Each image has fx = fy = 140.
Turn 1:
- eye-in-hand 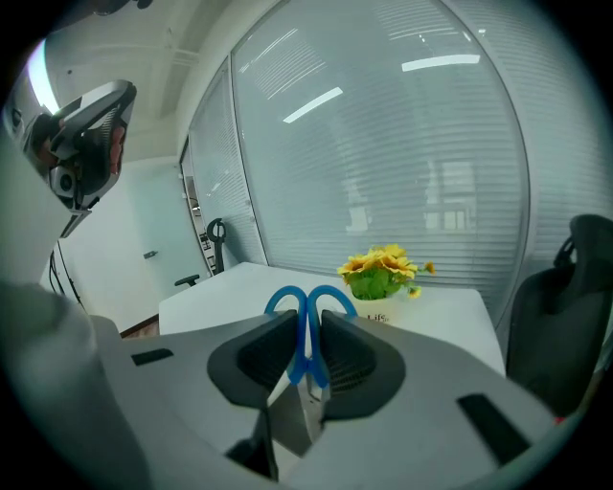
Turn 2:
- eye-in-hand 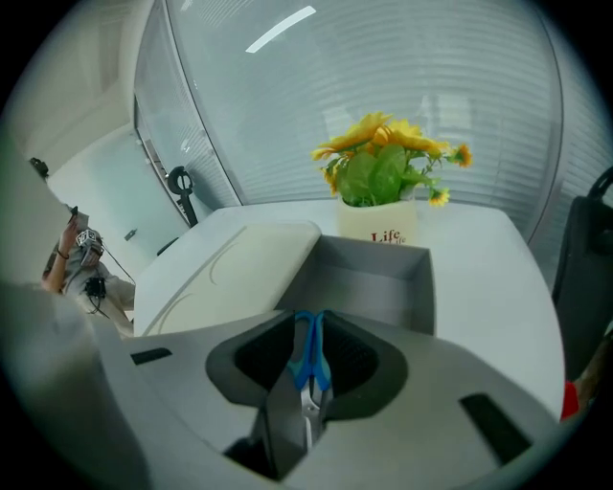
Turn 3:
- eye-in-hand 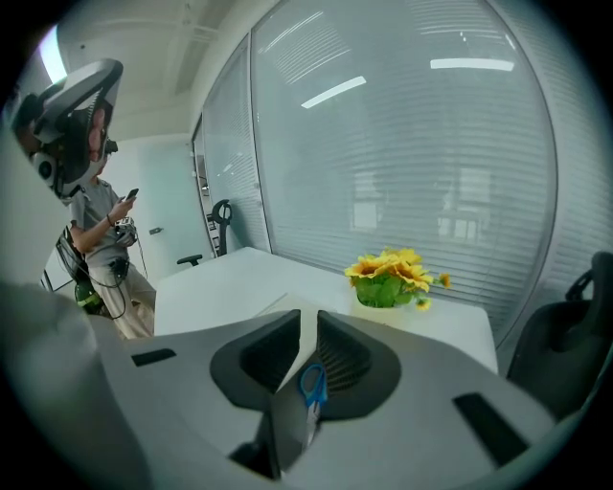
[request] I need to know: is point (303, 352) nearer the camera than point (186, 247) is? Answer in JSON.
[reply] {"answer": true}
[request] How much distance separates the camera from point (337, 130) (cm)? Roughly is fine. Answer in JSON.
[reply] {"answer_cm": 37}
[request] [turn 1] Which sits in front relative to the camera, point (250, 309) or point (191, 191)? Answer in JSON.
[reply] {"answer": "point (250, 309)"}
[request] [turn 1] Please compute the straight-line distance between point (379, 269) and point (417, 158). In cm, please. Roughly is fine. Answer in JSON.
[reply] {"answer_cm": 31}
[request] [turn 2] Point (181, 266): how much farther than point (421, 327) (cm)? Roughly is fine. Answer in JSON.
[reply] {"answer_cm": 28}
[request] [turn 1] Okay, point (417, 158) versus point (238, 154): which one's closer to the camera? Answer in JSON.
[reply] {"answer": "point (417, 158)"}
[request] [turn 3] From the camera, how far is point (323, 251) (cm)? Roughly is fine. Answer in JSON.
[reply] {"answer_cm": 56}
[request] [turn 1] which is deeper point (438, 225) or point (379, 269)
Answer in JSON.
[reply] {"answer": "point (438, 225)"}
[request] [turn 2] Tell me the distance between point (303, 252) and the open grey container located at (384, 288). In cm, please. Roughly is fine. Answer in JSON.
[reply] {"answer_cm": 10}
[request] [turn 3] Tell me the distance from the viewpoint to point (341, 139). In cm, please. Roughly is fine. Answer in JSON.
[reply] {"answer_cm": 38}
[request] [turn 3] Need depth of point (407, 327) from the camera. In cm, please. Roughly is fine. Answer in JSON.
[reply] {"answer_cm": 25}
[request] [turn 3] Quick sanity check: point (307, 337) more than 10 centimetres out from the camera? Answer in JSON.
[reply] {"answer": true}
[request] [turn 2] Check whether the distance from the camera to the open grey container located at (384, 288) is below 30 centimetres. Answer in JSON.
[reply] {"answer": true}
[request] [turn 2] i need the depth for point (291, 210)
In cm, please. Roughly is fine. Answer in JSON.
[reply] {"answer_cm": 40}
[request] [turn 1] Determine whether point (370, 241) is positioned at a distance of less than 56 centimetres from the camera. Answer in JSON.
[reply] {"answer": true}
